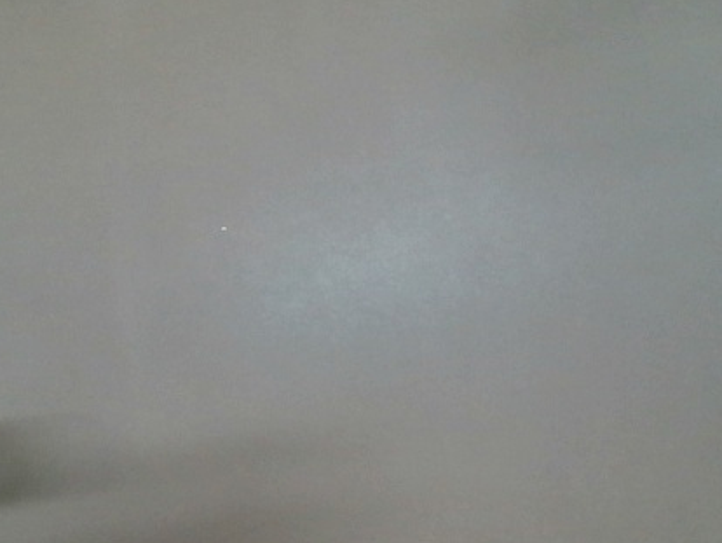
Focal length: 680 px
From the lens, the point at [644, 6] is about 28.4 inches away.
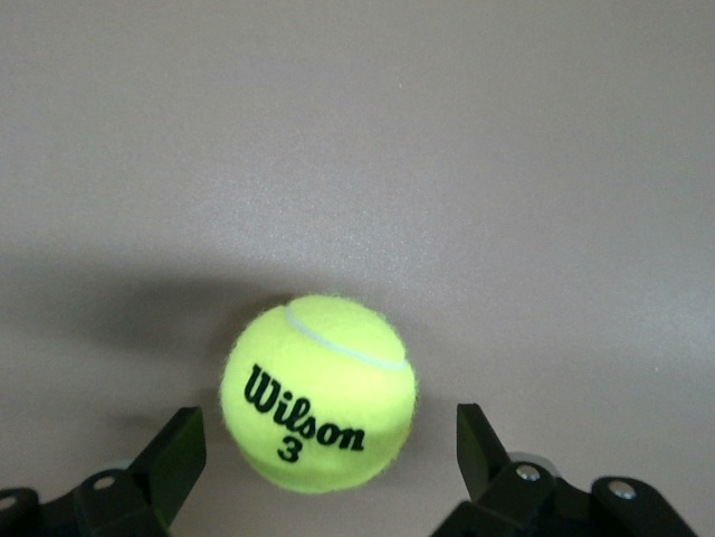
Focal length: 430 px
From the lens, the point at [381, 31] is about 7.6 inches away.
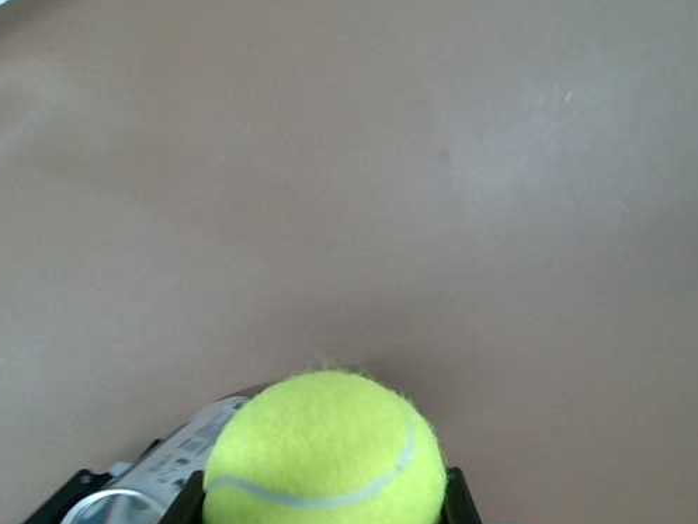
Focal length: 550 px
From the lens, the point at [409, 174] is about 18.6 inches away.
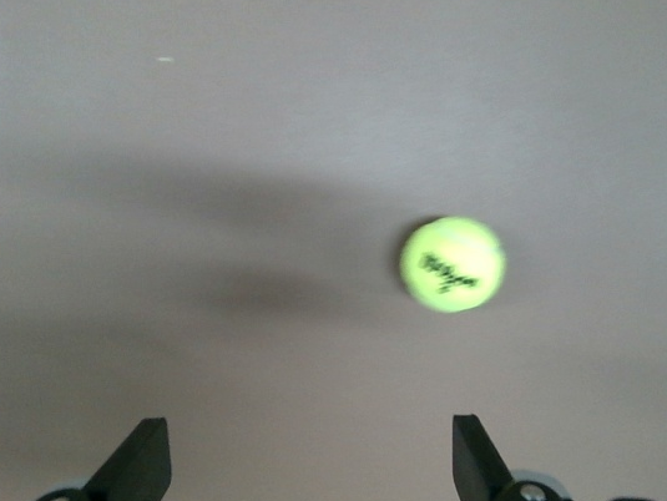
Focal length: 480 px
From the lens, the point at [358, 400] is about 15.8 inches away.
